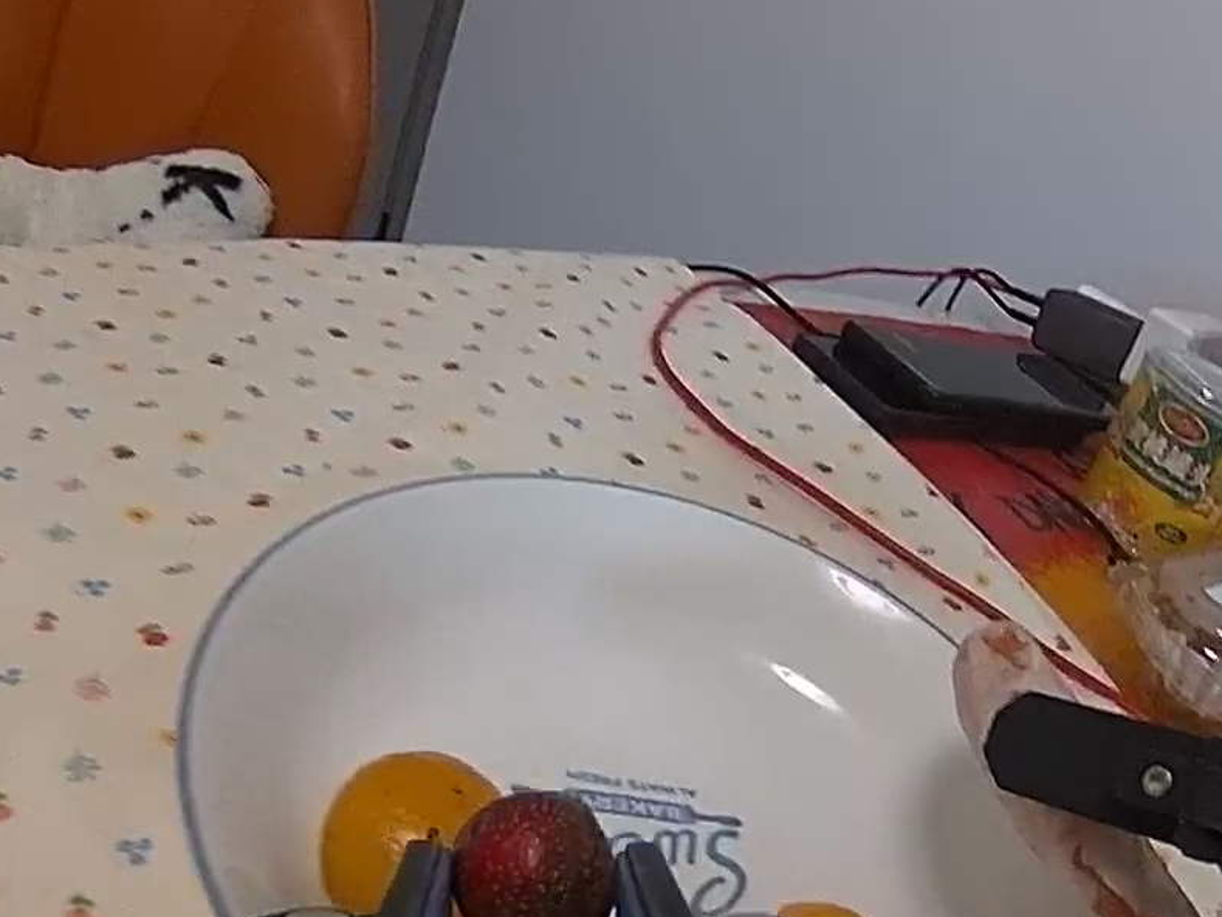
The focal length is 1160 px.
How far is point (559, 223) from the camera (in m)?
1.488
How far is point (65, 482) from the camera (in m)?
0.311
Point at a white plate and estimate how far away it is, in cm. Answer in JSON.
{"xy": [748, 711], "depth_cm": 29.4}
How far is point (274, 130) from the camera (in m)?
0.644
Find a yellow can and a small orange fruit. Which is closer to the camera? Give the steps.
Yellow can: at (1187, 439), depth ≈ 44.6 cm
Small orange fruit: at (412, 795), depth ≈ 20.5 cm
Depths: 20.5 < 44.6
Closer: small orange fruit
